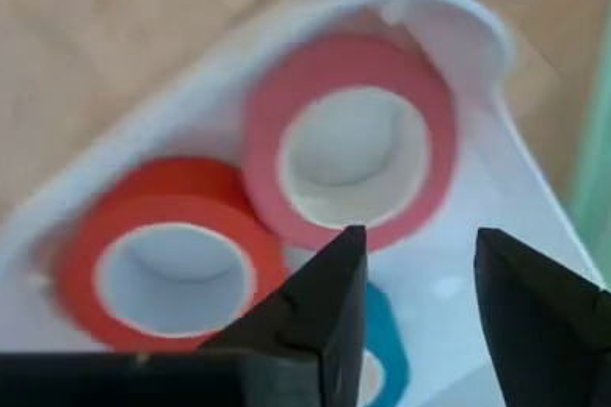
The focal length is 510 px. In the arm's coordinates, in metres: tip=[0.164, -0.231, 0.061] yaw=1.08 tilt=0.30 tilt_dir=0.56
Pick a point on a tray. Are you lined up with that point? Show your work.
Tray: at (524, 205)
Where the gripper would land: (356, 130)
Gap right in the image ≈ 0.059 m
Gap up in the image ≈ -0.034 m
Image right, in the arm's axes = (cos(yaw), sin(yaw)) = (cos(1.08), sin(1.08)) = (0.471, 0.882)
Image up, in the arm's axes = (-sin(yaw), cos(yaw)) = (-0.882, 0.471)
Move = gap right × image right + gap up × image up = 0.059 × (0.471, 0.882) + (-0.034) × (-0.882, 0.471) = (0.058, 0.036) m
Goal = tip + move = (0.164, -0.231) + (0.058, 0.036) = (0.222, -0.195) m
Distance to move = √(0.058² + 0.036²) = 0.068 m
Lined up (within 0.02 m)? 0.068 ≥ 0.02, so no
